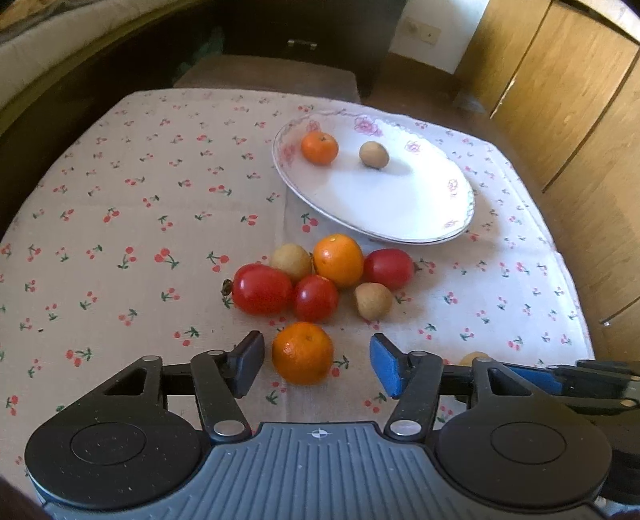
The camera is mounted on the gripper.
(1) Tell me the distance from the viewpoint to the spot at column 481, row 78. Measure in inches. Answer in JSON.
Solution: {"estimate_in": 36.0}
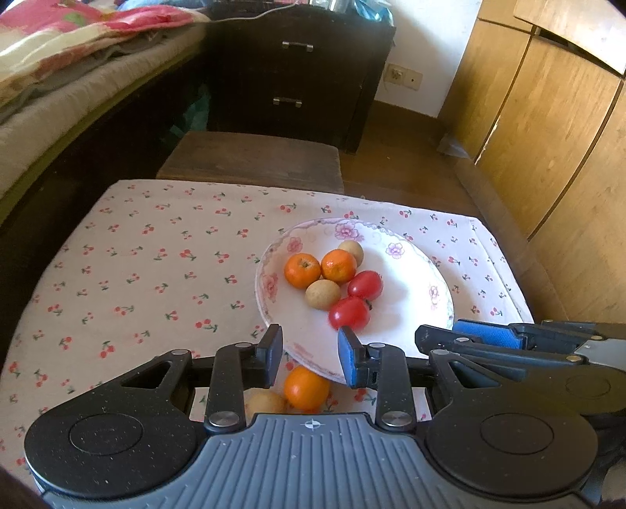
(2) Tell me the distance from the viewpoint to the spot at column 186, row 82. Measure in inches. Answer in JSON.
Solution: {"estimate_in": 24.2}
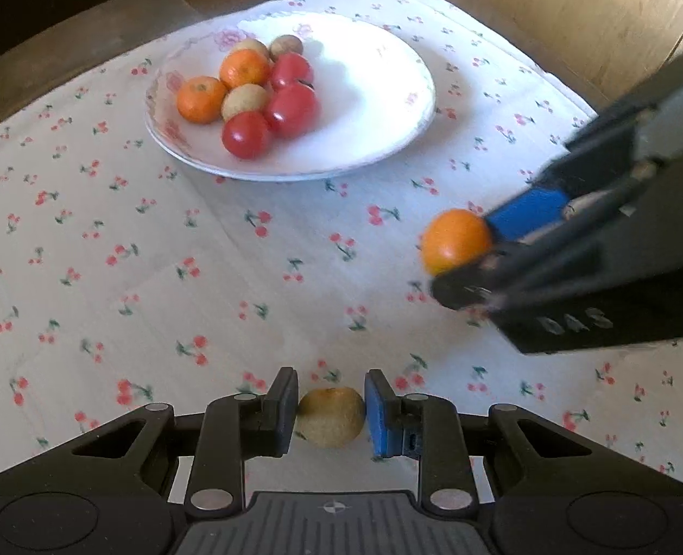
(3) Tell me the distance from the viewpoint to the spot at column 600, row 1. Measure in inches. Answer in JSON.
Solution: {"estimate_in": 18.7}
